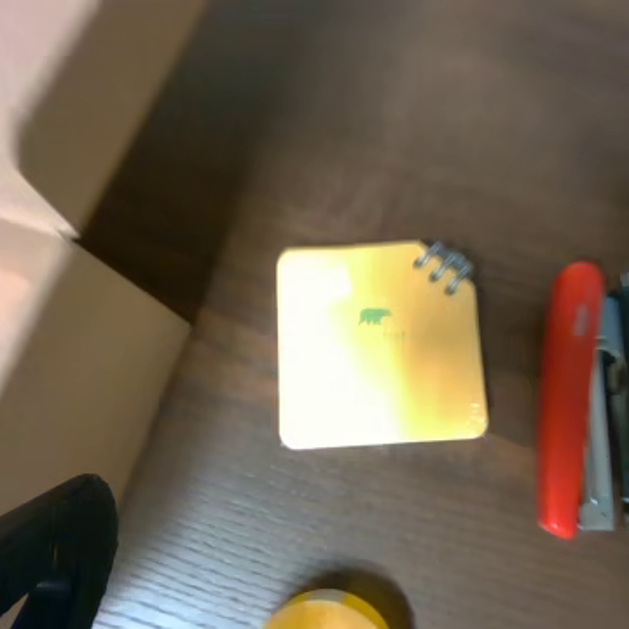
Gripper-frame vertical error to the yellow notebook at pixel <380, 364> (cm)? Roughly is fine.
4 down
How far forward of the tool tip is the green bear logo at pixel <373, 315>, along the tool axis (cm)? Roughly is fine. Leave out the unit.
14
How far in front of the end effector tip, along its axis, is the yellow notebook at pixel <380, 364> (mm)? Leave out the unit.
124
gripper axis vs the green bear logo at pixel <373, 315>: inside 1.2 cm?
nope
